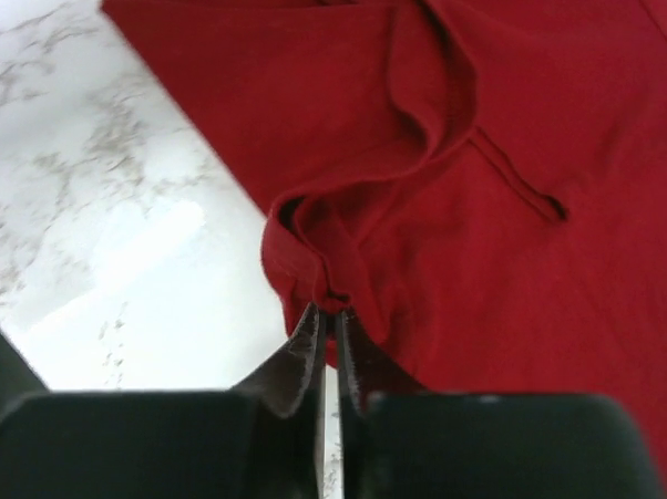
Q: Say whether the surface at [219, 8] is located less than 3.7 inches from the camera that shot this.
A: no
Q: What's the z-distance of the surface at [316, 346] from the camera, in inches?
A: 4.1 inches
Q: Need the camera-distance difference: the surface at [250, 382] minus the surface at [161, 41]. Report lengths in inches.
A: -3.9 inches
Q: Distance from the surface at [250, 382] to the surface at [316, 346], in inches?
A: 0.9 inches
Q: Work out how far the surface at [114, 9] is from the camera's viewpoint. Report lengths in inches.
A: 7.0 inches
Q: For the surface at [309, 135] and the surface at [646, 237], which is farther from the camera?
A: the surface at [646, 237]
